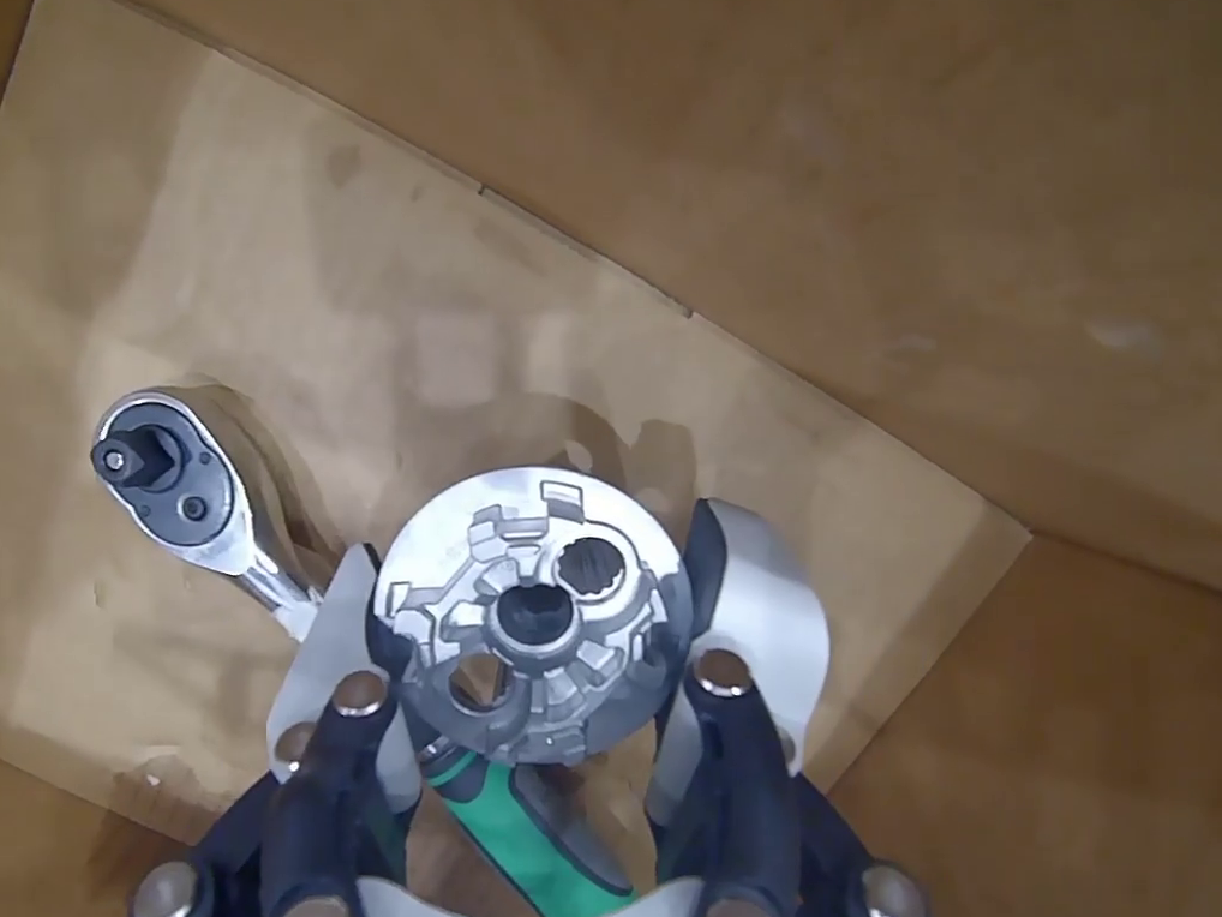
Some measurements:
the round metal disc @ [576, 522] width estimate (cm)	5.2
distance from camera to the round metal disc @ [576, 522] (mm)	99
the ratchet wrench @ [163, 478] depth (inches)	5.2
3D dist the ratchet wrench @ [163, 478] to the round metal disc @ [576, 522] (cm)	10.0
